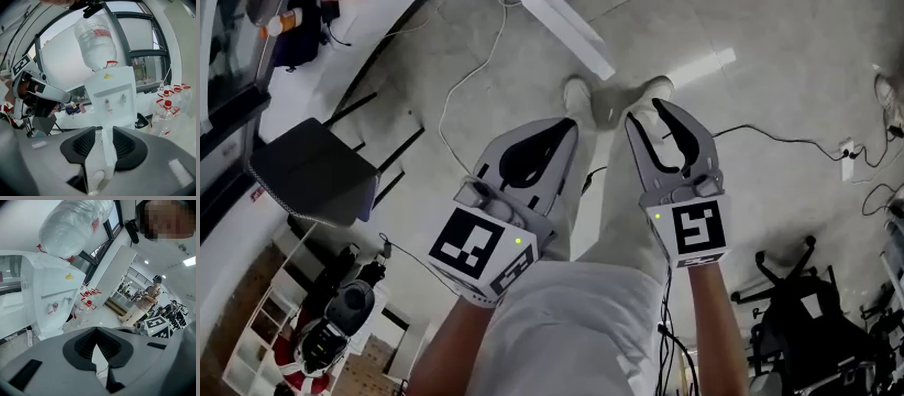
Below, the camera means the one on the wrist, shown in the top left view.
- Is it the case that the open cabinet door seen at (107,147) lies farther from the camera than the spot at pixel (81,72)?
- no
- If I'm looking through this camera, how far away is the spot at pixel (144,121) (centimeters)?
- about 56.5 cm
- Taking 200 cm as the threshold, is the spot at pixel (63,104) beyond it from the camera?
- no
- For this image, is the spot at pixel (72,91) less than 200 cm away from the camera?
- yes
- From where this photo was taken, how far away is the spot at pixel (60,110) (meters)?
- about 1.241 m
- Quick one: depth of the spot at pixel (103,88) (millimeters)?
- about 316 mm
